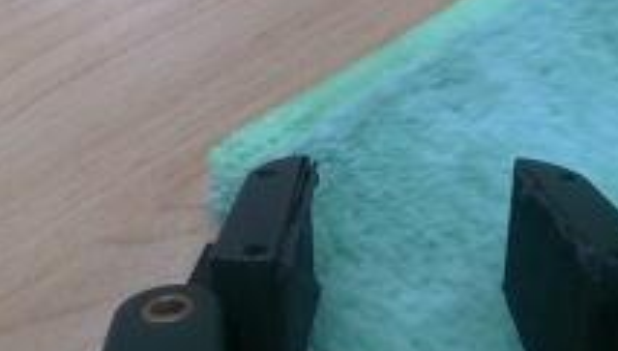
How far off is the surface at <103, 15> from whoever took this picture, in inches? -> about 6.1 inches
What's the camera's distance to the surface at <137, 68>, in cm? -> about 14.7 centimeters
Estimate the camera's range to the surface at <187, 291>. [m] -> about 0.078 meters
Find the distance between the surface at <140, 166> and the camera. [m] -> about 0.135 meters
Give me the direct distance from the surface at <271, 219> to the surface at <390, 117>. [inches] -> about 1.8 inches
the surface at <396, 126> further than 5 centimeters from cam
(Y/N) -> Y
